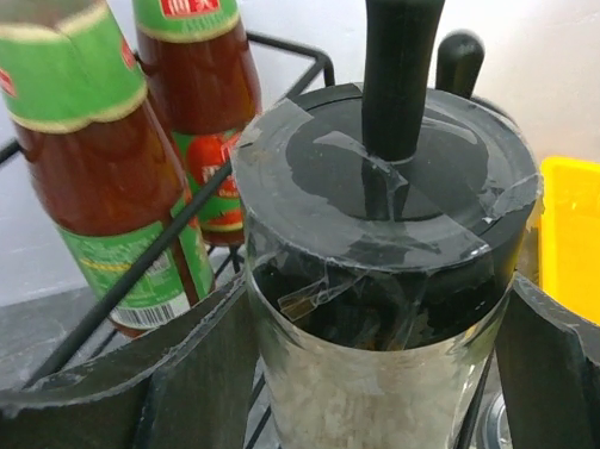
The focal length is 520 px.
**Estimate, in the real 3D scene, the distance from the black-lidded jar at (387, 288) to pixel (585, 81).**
That's roughly 47.1 cm.

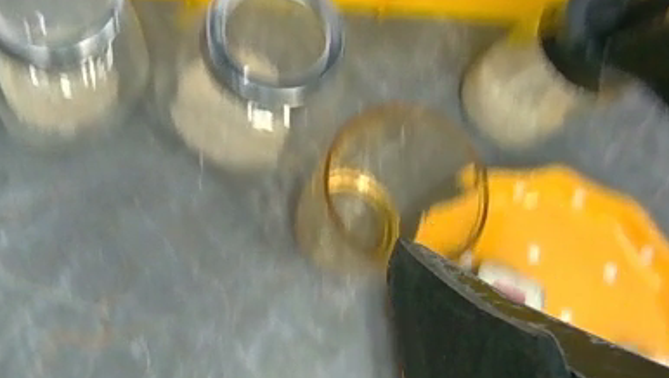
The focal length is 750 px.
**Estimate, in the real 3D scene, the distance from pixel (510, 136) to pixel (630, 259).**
That's roughly 10.3 cm.

